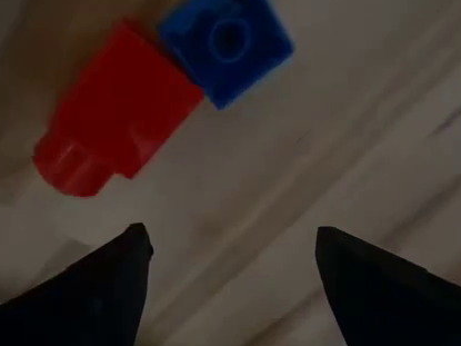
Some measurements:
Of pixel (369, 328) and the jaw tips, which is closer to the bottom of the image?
Pixel (369, 328)
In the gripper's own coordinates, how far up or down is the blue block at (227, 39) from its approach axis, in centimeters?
Up 5.9 centimeters
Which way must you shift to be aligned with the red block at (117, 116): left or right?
Left
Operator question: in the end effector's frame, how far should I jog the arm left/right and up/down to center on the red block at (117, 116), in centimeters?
Left 3.6 centimeters; up 3.7 centimeters
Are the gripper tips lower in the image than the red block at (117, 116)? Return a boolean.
True
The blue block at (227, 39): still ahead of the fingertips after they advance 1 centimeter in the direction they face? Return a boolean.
True
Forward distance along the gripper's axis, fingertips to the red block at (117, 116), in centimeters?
0.9 centimeters
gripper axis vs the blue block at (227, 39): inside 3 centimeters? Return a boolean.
False
